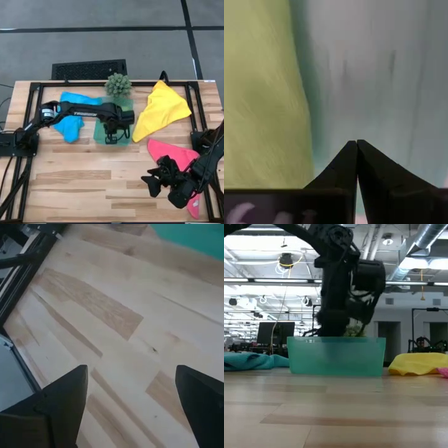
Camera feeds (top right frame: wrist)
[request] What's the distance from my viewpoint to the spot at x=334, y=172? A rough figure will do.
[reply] ~7 cm.
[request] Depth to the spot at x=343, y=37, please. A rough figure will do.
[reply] ~11 cm.
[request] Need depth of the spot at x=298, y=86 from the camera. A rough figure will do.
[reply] ~12 cm.
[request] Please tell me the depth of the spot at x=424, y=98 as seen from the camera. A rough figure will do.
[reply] ~12 cm.
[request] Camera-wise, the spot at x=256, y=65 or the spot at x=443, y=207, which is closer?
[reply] The spot at x=443, y=207.
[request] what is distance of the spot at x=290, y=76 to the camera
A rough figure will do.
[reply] ~12 cm.
